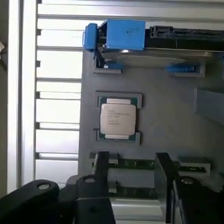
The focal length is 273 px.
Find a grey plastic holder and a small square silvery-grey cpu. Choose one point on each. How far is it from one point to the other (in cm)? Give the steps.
Grey plastic holder: pixel (172, 116), depth ≈ 34.0 cm
Small square silvery-grey cpu: pixel (117, 117), depth ≈ 32.7 cm
Gap in the image plane ≈ 6.9 cm
Depth gap = 34.0 - 32.7 = 1.3 cm
Distance = √(gap in the image plane² + depth gap²) = √(6.9² + 1.3²) = 7.0 cm
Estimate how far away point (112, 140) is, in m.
0.333
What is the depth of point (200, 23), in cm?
34.1
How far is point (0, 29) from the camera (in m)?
1.125
